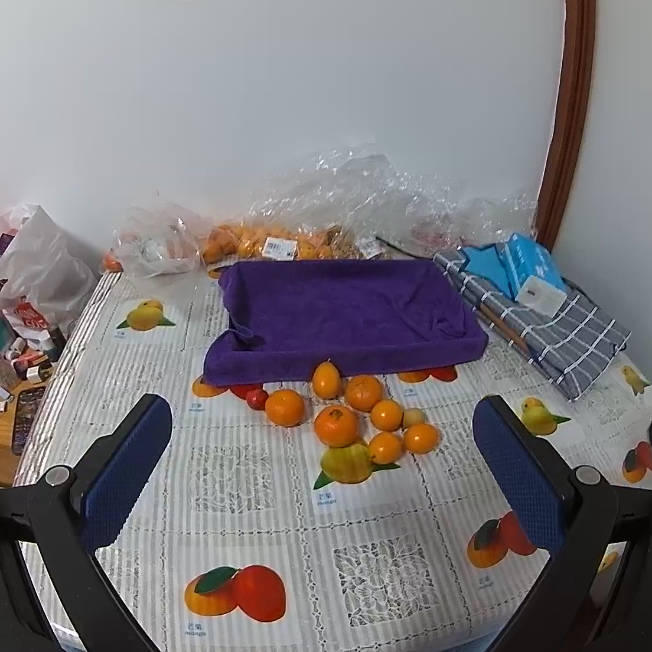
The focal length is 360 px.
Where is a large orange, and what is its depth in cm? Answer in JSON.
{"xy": [336, 424], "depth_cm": 33.2}
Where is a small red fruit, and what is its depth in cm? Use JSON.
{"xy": [258, 397], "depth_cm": 37.3}
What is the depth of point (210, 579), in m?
0.22
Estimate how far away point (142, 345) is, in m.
0.44
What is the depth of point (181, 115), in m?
0.56
